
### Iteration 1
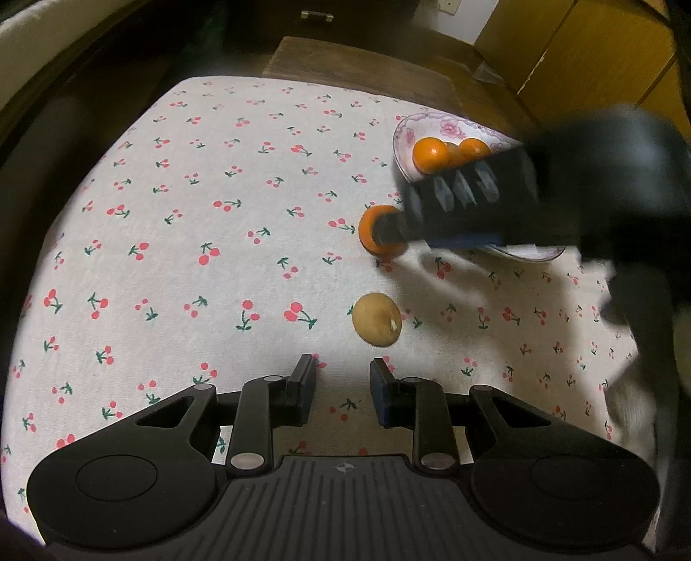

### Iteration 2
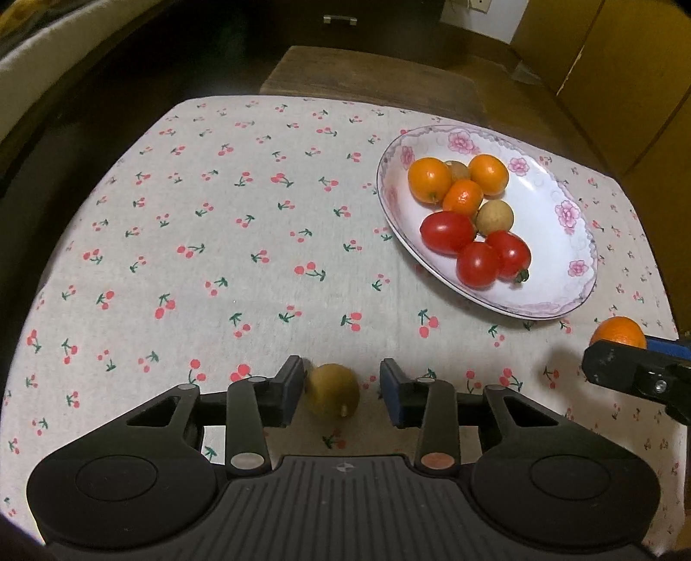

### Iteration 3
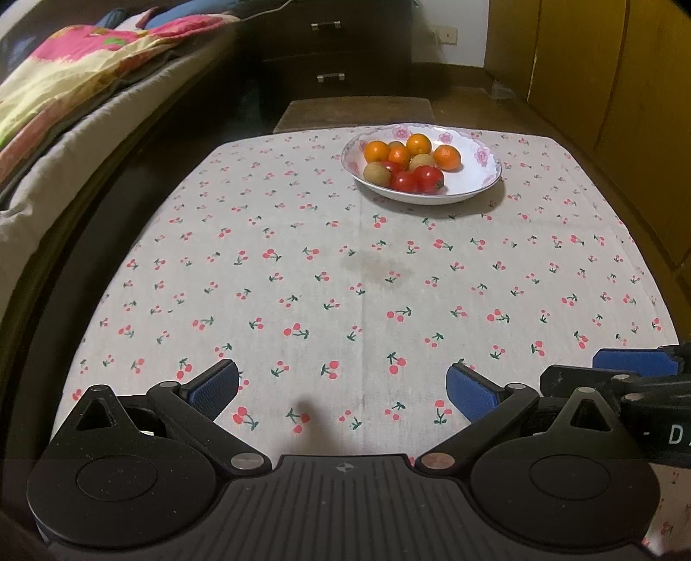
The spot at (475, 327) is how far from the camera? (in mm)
235
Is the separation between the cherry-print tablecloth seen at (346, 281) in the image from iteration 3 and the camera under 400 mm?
Yes
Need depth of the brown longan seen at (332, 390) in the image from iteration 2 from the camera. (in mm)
148
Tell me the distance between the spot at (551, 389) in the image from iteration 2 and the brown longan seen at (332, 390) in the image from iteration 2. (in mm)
152
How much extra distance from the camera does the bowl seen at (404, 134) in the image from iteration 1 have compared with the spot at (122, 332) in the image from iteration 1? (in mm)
110
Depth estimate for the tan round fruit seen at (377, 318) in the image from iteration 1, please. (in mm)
182
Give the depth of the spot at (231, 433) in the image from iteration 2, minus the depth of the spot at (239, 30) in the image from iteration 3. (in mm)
-680
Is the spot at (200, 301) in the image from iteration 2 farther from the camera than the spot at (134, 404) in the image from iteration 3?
Yes
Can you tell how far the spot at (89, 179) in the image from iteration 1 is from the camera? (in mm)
193
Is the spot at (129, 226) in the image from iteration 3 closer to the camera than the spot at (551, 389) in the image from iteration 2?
No
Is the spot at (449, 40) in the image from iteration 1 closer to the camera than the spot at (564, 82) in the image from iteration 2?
No
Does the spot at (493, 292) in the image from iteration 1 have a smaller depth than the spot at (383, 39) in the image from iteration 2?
Yes
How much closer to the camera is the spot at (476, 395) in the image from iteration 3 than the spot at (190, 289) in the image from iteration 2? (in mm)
73
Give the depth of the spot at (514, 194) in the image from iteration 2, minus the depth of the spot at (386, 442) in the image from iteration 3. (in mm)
63
